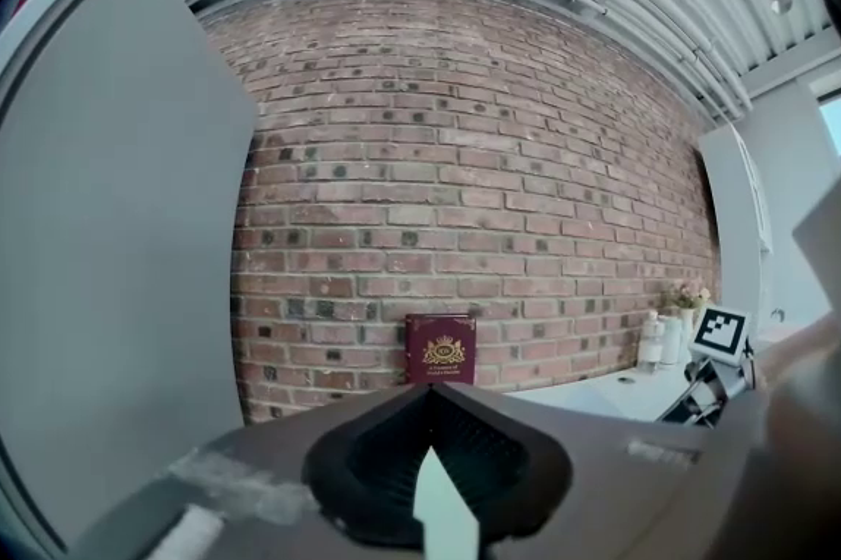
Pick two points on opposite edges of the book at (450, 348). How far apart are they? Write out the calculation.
Actual size ≈ 15.6 cm
Edge pixels: (406, 348), (475, 348)
Size in pixels = 475 - 406 = 69 px
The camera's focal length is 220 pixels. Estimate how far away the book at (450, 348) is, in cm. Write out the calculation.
Depth = focal length · actual size / size in pixels = 220 · 15.6 / 69 = 49.7 cm
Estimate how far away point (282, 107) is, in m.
0.509
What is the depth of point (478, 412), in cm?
7.1
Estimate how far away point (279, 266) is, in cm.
49.2
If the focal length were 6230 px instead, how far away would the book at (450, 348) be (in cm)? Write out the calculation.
Depth = focal length · actual size / size in pixels = 6230 · 15.6 / 69 = 1408.5 cm
